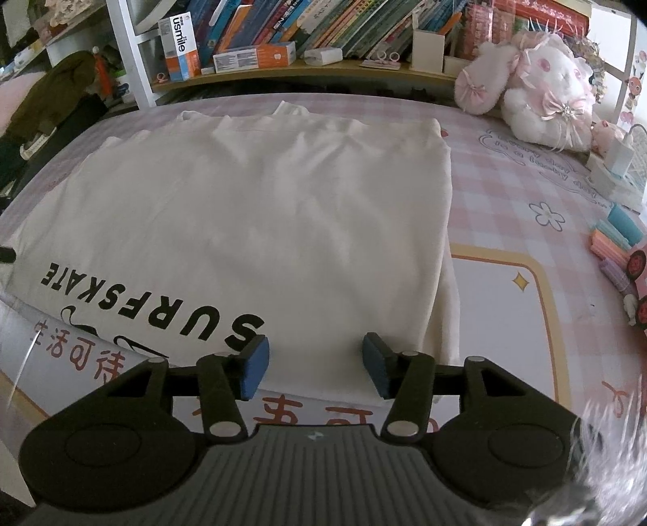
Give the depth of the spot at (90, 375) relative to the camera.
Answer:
about 6.4 inches
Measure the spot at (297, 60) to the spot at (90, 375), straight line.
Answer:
about 21.9 inches
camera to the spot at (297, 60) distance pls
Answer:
about 17.9 inches
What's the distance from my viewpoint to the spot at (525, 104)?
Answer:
about 10.9 inches
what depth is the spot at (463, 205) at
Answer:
about 9.4 inches
